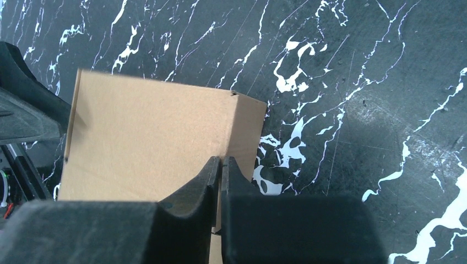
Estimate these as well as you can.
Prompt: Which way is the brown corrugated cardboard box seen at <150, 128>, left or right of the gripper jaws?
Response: left

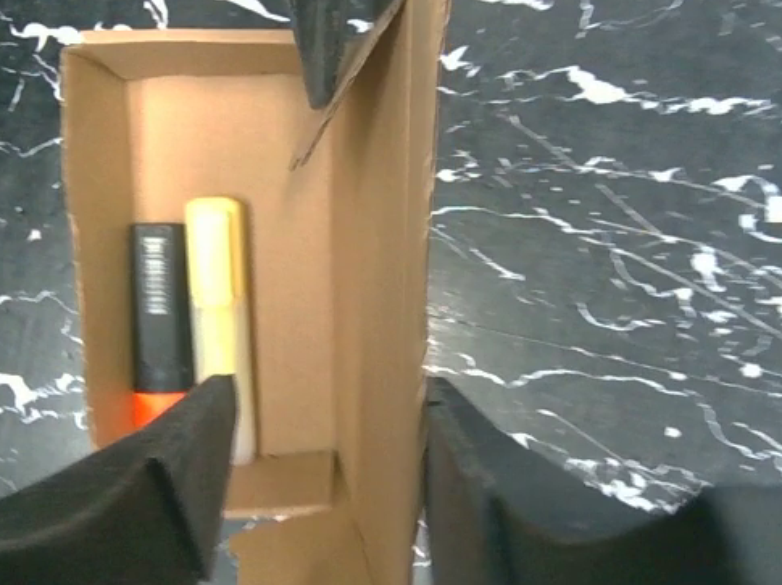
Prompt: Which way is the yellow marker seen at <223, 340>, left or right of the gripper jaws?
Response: left

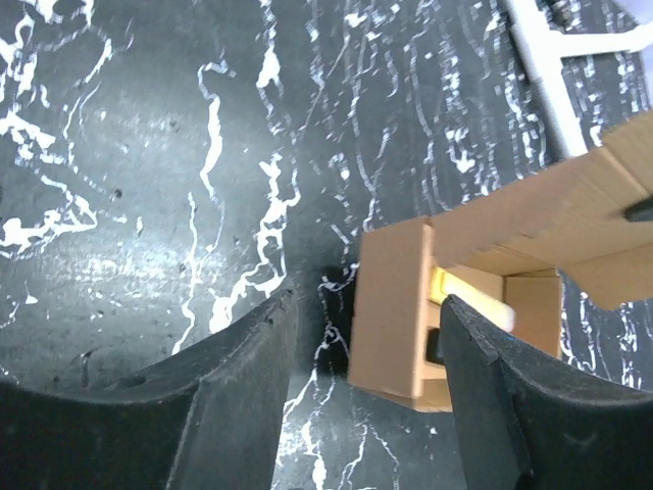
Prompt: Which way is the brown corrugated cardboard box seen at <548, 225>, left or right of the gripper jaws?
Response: right

